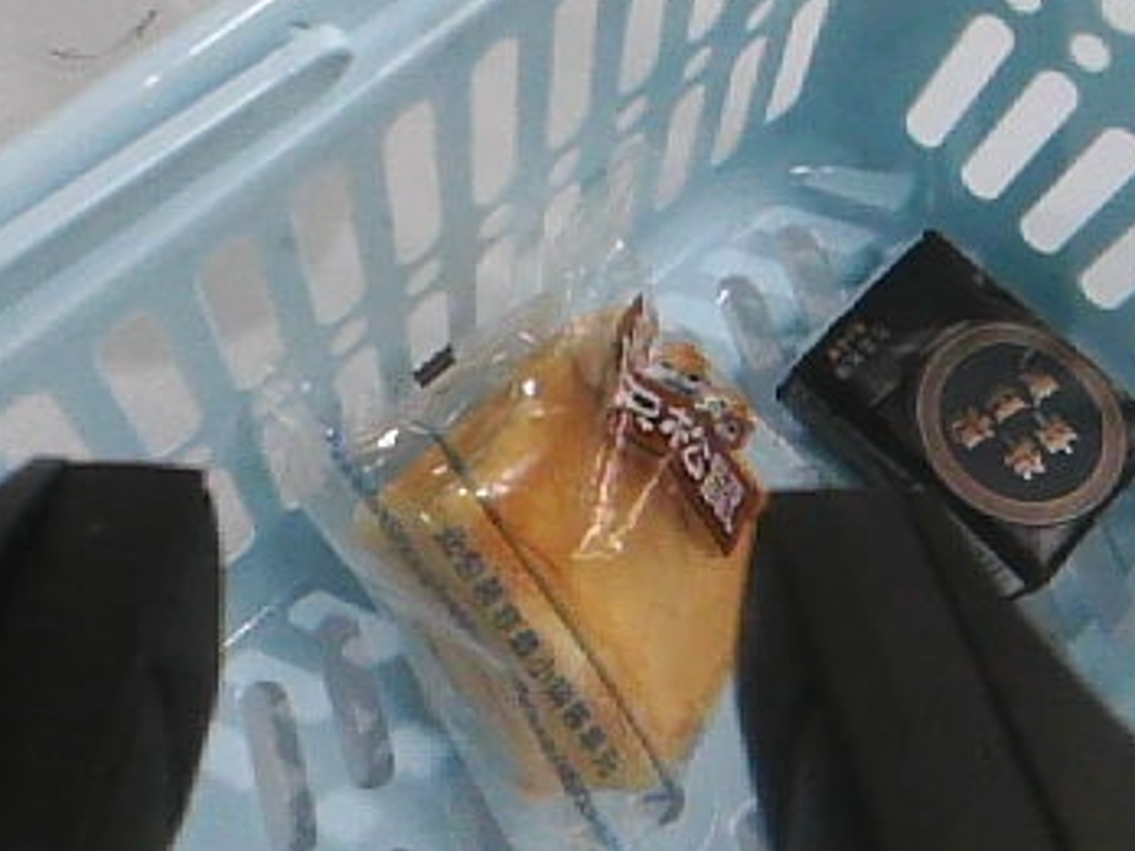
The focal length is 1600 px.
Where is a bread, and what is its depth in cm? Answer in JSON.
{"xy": [562, 549], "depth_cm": 32.0}
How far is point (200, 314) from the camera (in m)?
0.26
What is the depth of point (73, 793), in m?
0.08
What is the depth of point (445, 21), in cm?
25.3
